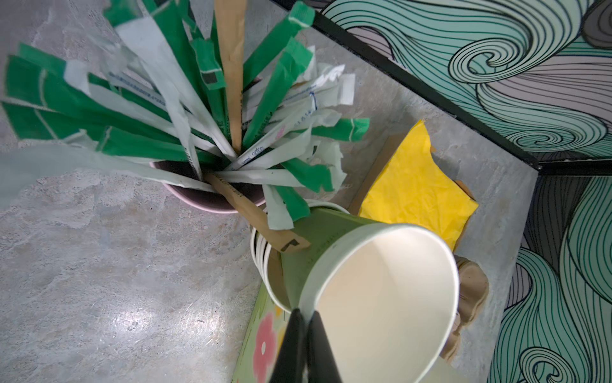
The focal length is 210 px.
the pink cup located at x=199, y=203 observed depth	15.8 cm
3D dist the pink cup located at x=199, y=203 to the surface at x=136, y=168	5.7 cm
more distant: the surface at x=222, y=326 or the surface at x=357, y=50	the surface at x=357, y=50
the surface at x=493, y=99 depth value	44.3 cm
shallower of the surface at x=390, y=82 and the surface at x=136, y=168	the surface at x=136, y=168
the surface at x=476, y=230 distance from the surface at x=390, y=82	39.5 cm
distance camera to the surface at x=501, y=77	38.7 cm
